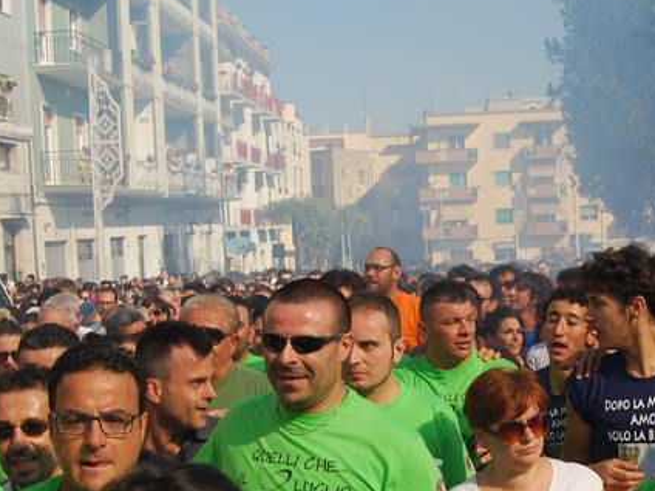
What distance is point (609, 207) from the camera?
155 ft

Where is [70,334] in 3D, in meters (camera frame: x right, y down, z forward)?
(-1.44, 0.50, 6.78)

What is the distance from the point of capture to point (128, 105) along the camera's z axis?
40.4m

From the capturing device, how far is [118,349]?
14.1ft

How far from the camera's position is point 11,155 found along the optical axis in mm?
30182

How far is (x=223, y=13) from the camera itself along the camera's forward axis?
201 feet

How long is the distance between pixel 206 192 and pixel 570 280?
43.0m

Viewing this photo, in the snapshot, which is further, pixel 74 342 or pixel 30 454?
pixel 74 342

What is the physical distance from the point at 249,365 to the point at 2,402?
2.32m

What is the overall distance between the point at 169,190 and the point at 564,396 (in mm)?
39003

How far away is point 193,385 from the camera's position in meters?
5.22

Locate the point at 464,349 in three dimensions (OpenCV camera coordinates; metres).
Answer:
(0.74, 0.57, 6.39)

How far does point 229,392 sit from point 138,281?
75.1 feet

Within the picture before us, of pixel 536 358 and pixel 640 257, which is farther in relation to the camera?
pixel 536 358

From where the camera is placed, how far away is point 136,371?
4.18 metres

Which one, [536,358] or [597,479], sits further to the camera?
[536,358]

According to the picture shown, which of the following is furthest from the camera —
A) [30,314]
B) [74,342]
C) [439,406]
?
[30,314]

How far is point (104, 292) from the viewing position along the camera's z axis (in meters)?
16.2

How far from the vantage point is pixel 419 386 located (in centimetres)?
605

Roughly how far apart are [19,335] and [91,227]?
2879 centimetres

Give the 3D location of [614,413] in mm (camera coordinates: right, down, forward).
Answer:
(1168, 683, 4729)

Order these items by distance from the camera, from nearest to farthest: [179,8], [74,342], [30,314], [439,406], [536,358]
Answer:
[439,406] → [74,342] → [536,358] → [30,314] → [179,8]

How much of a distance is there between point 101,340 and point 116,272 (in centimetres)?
3489
